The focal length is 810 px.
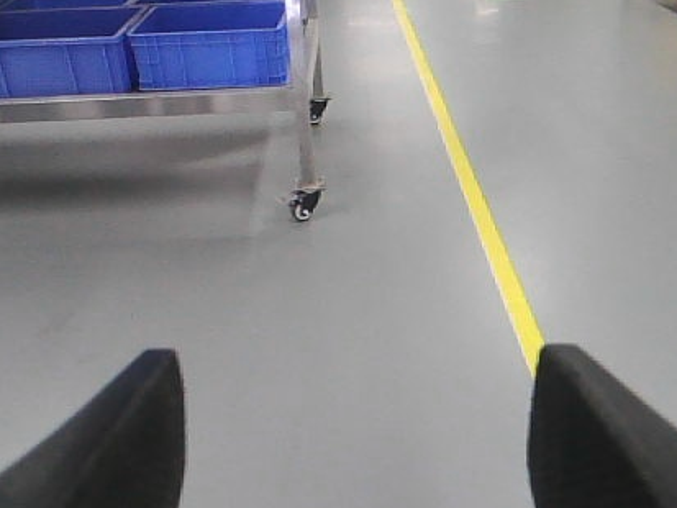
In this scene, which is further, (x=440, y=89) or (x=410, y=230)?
(x=440, y=89)

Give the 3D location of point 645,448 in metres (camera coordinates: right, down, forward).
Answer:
(0.034, 0.021, 0.090)

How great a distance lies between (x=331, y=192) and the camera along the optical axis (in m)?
2.411

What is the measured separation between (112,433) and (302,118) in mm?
2072

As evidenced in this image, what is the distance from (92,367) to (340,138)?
1285mm

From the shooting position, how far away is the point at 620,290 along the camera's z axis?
6.200 ft

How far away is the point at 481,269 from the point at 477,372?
0.396 m

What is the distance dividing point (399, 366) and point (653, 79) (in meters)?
1.968

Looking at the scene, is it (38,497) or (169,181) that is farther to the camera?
(169,181)

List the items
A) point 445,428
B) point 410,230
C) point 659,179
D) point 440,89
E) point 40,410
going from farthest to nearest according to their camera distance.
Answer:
point 440,89, point 659,179, point 410,230, point 40,410, point 445,428

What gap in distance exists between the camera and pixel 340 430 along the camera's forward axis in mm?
1561

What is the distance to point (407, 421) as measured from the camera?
1.567 metres

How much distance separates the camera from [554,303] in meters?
1.861

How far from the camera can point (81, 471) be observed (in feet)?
0.277

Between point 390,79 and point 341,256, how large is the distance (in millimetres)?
1364

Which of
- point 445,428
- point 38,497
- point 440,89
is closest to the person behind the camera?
point 38,497

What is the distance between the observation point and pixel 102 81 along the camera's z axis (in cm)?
211.5

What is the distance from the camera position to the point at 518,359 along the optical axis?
5.576 feet

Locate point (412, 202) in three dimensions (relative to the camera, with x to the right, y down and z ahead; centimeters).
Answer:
(21.5, -14.9, 232.9)

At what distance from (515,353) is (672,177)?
38.97 inches

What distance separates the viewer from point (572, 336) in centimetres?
175.4

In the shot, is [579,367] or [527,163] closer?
[579,367]

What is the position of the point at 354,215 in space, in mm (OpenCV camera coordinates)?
(48, -109, 2280)
